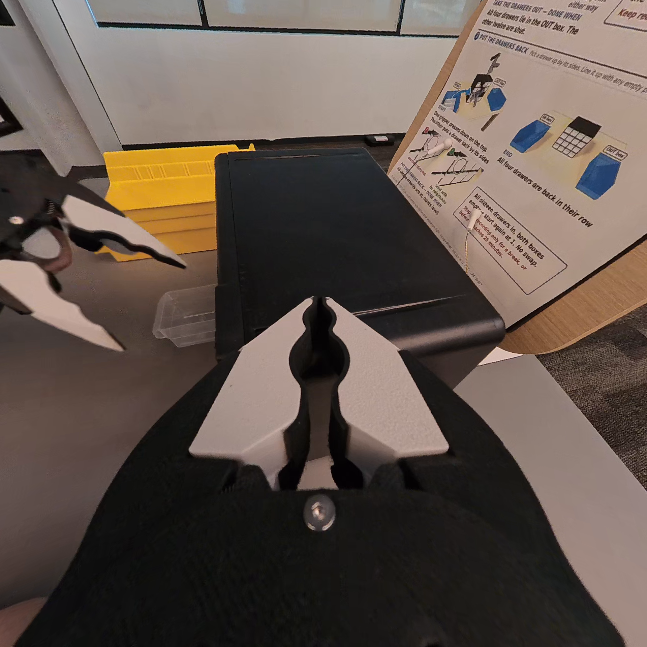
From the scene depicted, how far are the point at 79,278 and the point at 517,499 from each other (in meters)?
0.606

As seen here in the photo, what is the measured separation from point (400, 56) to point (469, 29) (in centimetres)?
293.0

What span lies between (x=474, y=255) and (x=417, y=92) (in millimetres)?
3264

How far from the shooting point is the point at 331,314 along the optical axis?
0.384ft

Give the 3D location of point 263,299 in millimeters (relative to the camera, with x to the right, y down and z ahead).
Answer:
(-35, -14, 157)

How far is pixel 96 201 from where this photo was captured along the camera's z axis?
0.238 m

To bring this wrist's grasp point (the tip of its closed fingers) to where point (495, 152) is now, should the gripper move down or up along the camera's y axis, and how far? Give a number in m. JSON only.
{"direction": "up", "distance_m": 0.154}

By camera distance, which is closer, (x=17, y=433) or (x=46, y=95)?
(x=17, y=433)

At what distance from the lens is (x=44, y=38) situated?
5.563ft

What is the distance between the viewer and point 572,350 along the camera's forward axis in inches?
50.85

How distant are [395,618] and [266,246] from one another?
0.183 meters

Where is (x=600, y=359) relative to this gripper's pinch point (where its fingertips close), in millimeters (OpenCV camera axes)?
(1296, 179, 1116)

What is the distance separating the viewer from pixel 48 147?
199.5 centimetres

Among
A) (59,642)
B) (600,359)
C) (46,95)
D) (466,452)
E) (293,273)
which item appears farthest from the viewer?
(46,95)

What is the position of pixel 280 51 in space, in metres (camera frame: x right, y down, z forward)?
(-0.338, -2.161, 2.153)

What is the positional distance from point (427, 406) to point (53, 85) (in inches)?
122.30

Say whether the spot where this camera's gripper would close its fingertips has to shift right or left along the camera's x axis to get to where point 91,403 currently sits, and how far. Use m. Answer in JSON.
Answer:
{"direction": "left", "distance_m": 0.279}

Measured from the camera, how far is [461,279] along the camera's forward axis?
176mm

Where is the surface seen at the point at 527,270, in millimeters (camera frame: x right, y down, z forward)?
(175, -46, 233)

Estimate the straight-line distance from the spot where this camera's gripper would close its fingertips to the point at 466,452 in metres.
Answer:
0.105

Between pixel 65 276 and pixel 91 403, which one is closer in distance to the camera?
pixel 91 403

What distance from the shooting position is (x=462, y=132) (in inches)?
11.80

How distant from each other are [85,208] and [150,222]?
0.221m

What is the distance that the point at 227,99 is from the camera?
7.479 feet

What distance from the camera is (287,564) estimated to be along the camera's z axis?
0.144 feet

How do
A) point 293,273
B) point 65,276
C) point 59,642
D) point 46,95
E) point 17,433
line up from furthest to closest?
1. point 46,95
2. point 65,276
3. point 17,433
4. point 293,273
5. point 59,642

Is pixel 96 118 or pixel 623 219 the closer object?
pixel 623 219
